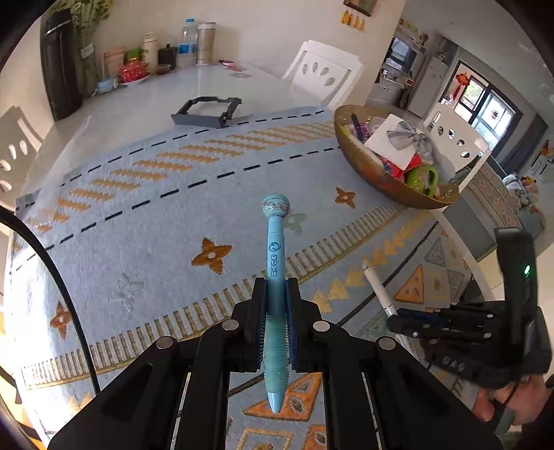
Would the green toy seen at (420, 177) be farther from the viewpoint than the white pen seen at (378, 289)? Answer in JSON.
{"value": true}
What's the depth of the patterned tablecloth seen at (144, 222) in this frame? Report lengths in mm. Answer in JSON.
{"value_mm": 213}
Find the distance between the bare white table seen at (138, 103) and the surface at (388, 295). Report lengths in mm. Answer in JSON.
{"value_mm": 639}
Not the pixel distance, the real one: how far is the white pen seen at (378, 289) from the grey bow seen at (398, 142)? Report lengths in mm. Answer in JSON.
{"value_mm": 206}
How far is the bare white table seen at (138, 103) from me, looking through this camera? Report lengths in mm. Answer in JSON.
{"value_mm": 382}
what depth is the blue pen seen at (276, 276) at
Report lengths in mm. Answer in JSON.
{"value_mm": 120}
